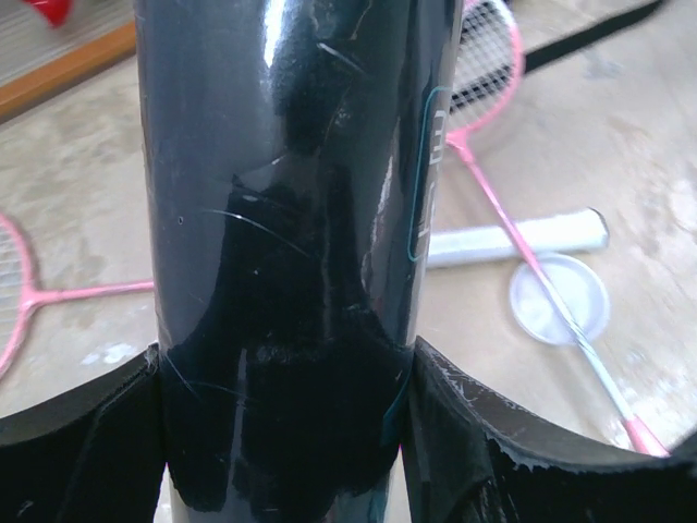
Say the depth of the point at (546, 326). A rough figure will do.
The point at (546, 326) is at a depth of 33cm.
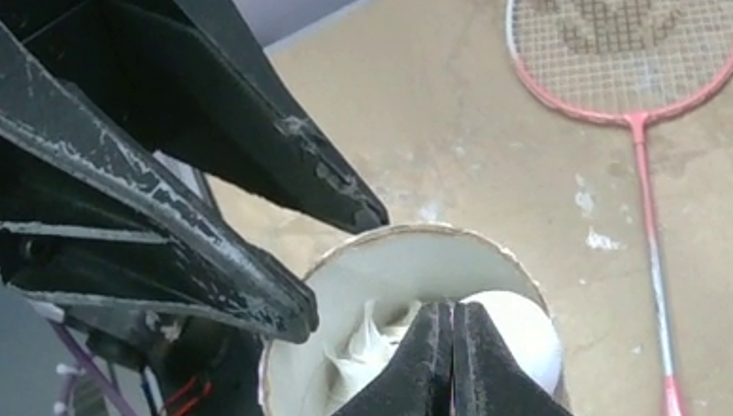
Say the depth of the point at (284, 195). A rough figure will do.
The point at (284, 195) is at a depth of 21cm.
